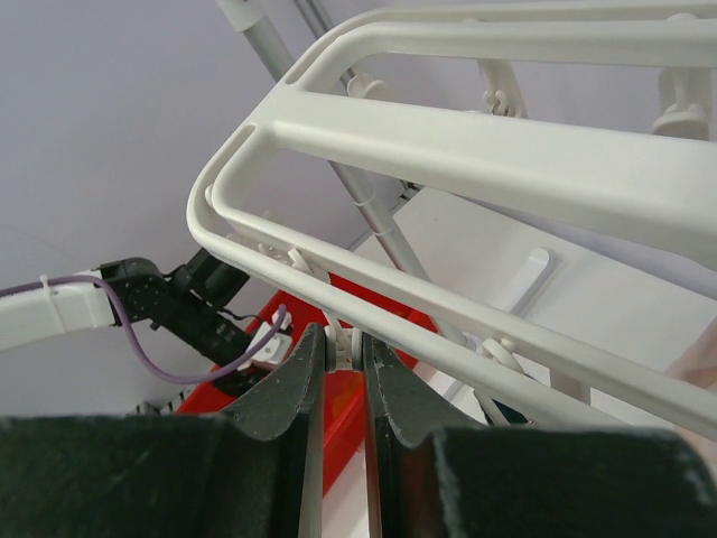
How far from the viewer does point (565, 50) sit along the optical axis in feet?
0.470

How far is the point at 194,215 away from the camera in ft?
0.542

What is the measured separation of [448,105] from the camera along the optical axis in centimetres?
62.9

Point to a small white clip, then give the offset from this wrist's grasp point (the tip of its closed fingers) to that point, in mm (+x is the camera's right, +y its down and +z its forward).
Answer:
[343, 340], offset (-1, 1, -14)

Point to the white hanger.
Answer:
[504,145]

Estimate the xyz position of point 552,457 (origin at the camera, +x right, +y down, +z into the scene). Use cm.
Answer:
(1.4, 1.4, 3.2)

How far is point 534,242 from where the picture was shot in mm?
640

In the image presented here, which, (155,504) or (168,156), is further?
(168,156)

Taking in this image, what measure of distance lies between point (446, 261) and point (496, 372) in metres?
0.626

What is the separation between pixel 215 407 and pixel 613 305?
1.982 ft

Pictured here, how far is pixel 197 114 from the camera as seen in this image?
72.1 centimetres

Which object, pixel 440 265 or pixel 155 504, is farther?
pixel 440 265

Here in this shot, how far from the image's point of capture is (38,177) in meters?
0.661

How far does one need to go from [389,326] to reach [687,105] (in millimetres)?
121

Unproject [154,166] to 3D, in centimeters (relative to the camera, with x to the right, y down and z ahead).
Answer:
(-34.0, -17.7, 72.5)

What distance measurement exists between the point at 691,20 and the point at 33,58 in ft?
2.487

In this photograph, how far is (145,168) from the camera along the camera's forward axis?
0.721m

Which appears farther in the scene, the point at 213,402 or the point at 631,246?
the point at 213,402

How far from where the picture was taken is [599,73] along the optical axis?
39.1 centimetres
